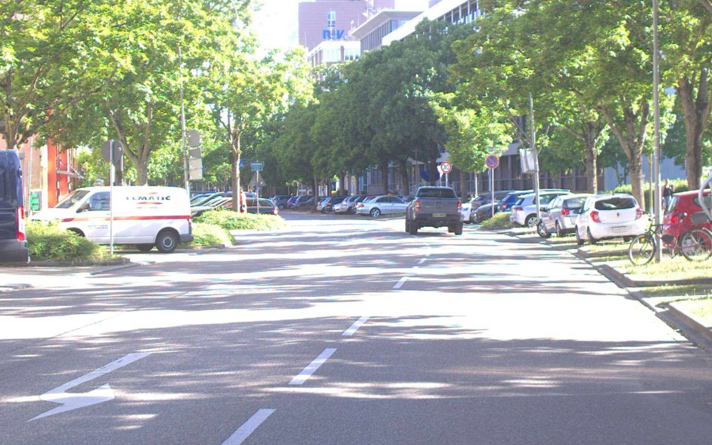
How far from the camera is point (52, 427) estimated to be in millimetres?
10705

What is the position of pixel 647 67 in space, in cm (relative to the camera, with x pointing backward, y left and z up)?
(-4135, -754, 399)

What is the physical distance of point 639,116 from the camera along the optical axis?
51.3 m

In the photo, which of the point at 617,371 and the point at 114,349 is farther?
the point at 114,349

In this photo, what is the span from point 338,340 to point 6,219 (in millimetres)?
13817

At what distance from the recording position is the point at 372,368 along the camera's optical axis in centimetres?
1411

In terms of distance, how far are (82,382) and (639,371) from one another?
15.9ft

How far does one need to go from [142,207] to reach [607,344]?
31524 mm

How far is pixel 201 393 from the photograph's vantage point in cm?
1242

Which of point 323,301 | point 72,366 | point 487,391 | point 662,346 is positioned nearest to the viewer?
point 487,391

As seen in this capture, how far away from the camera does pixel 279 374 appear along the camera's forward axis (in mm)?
13515

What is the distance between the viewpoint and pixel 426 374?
13.7 meters

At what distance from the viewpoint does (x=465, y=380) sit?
43.3 ft

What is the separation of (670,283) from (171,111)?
32258 millimetres

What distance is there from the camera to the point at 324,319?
65.3 feet

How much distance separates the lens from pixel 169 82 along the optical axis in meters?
50.3

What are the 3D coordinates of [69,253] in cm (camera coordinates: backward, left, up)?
(-3799, 685, -73)

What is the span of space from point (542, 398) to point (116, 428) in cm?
336

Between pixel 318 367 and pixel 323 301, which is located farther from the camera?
pixel 323 301

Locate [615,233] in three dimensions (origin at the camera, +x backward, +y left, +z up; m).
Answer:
(-45.01, -7.30, -0.29)

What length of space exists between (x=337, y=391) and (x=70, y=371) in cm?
318

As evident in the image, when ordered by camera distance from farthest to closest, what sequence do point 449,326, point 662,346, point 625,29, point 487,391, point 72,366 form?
point 625,29, point 449,326, point 662,346, point 72,366, point 487,391

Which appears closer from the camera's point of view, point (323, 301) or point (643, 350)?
point (643, 350)
